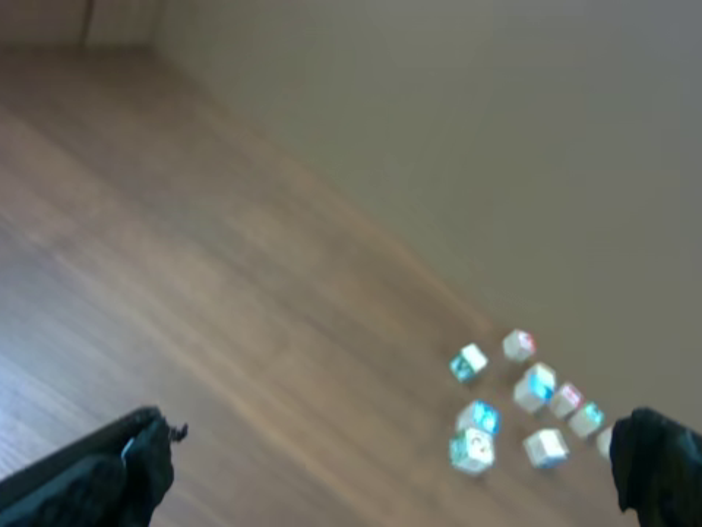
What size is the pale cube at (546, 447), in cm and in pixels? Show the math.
Actual size ≈ 4.6 cm
Edge pixels: (528, 457), (564, 439)
Size in the image = √((564 − 528)² + (457 − 439)²) = 40 px
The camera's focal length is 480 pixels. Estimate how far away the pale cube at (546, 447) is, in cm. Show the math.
Depth = focal length × actual size ÷ size in the image = 480 × 4.6 ÷ 40 = 55.2 cm
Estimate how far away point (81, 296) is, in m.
0.387
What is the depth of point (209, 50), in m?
0.684
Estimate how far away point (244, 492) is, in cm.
35.4
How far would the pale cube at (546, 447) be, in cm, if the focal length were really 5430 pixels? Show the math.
Depth = focal length × actual size ÷ size in the image = 5430 × 4.6 ÷ 40 = 624.4 cm
